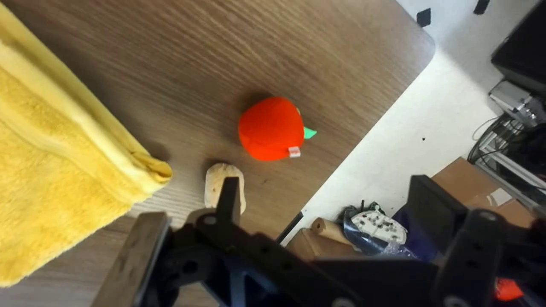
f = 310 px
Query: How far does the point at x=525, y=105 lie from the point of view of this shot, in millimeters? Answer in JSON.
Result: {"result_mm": 1225}
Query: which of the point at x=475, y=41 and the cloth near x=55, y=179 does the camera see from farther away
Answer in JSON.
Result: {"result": "point at x=475, y=41"}
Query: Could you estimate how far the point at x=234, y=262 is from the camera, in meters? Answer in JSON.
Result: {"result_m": 0.093}
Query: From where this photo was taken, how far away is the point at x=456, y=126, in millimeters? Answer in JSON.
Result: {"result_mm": 1388}
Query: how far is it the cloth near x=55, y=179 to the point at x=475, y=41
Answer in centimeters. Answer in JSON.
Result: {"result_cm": 135.7}
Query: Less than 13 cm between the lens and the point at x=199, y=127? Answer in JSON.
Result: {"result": false}
